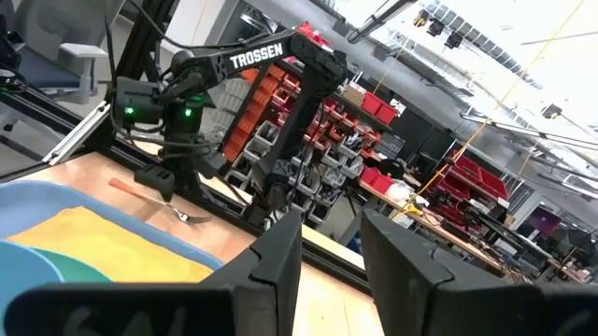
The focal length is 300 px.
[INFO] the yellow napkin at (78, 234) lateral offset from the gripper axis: 31.6cm to the left.
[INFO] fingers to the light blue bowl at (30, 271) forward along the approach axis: 12.7cm.
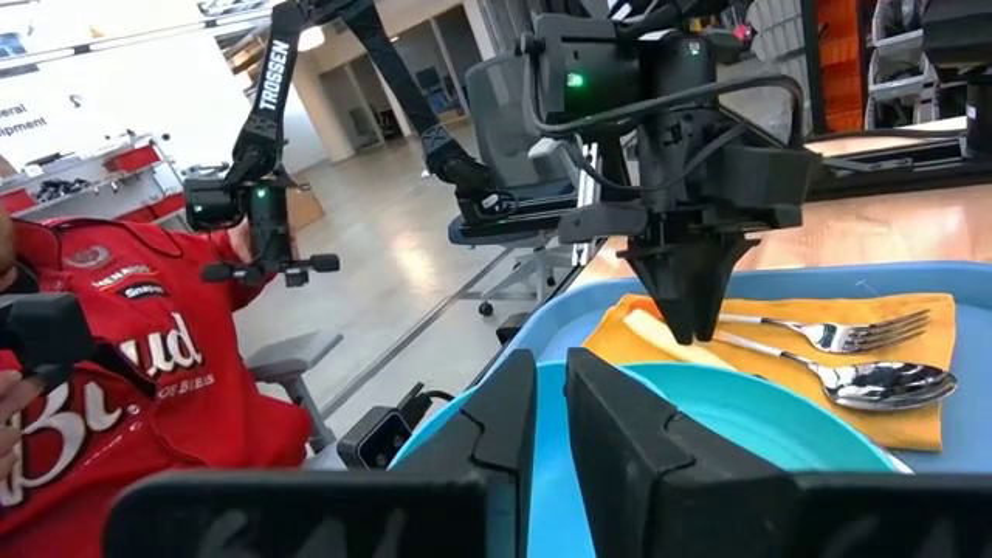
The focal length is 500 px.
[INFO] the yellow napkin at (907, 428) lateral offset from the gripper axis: 20.3cm to the right.
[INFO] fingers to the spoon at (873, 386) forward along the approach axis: 14.5cm.
